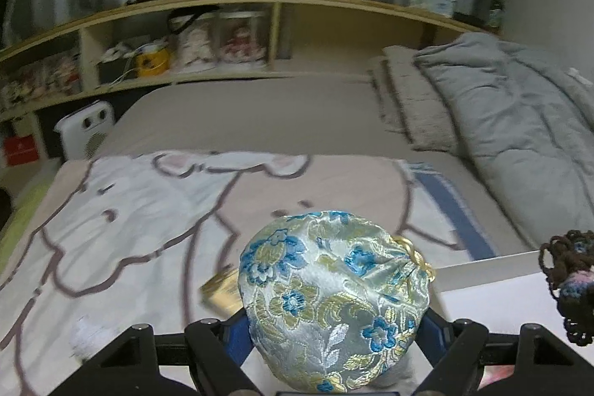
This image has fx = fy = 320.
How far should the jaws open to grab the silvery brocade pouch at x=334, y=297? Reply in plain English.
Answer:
To grasp the silvery brocade pouch at x=334, y=297, the gripper must open about 80 mm.
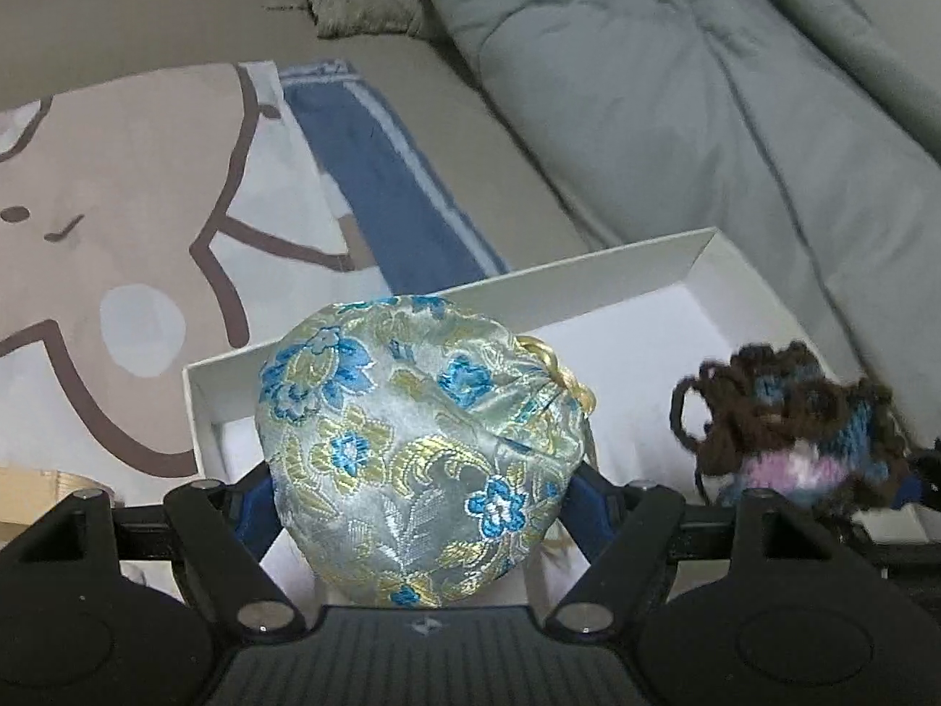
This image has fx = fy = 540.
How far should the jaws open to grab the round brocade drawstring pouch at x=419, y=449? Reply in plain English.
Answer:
To grasp the round brocade drawstring pouch at x=419, y=449, the gripper must open about 81 mm.
